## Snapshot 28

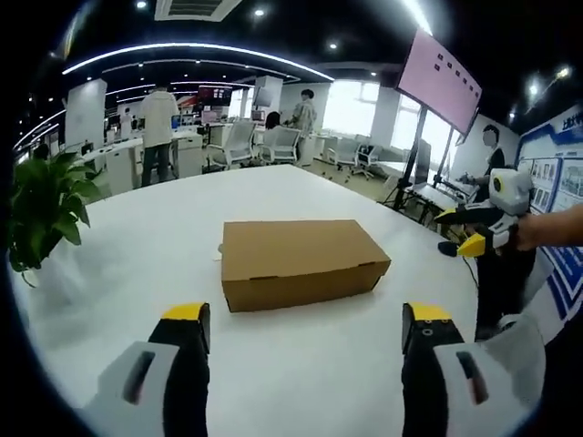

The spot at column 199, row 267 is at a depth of 0.36 meters.
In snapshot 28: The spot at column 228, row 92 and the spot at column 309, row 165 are 2.42 meters apart.
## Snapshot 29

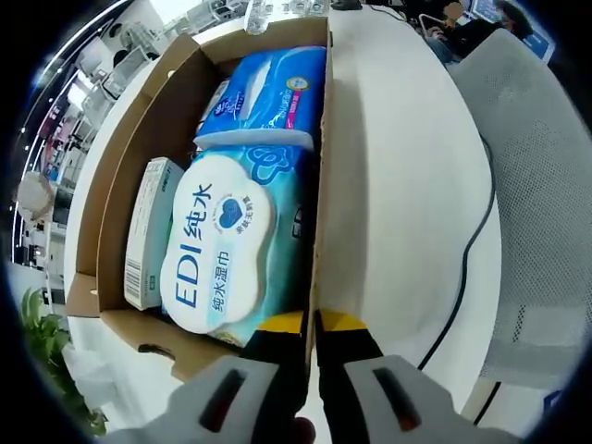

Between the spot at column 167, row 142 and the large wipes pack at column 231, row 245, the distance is 0.13 meters.
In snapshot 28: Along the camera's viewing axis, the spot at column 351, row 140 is 3.54 meters out.
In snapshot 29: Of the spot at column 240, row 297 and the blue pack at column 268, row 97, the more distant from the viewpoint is the blue pack at column 268, row 97.
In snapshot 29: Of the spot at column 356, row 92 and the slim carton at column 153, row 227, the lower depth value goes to the slim carton at column 153, row 227.
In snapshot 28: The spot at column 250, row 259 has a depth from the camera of 0.28 meters.
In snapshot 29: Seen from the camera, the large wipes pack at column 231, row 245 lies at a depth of 0.09 meters.
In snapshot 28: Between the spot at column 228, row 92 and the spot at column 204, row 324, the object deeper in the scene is the spot at column 228, row 92.
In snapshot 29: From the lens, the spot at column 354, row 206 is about 0.15 meters away.
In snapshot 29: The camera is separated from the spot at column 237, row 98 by 0.12 meters.
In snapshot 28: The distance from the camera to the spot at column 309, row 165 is 4.29 meters.
